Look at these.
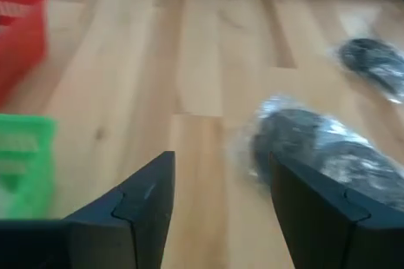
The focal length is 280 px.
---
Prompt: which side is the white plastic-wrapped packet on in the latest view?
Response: Right

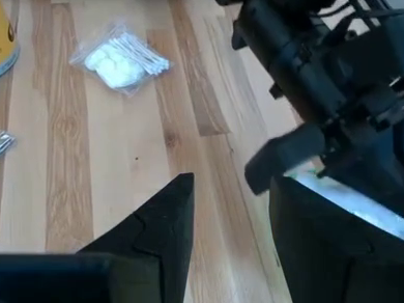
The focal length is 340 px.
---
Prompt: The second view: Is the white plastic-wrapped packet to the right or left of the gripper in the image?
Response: Left

